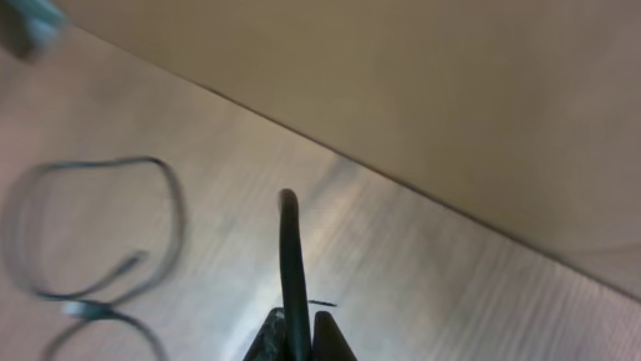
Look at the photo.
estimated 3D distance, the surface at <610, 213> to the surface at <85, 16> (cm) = 50
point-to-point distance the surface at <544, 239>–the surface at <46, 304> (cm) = 47
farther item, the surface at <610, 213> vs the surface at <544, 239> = surface at <544, 239>
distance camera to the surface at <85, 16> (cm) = 42
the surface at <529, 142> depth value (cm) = 20
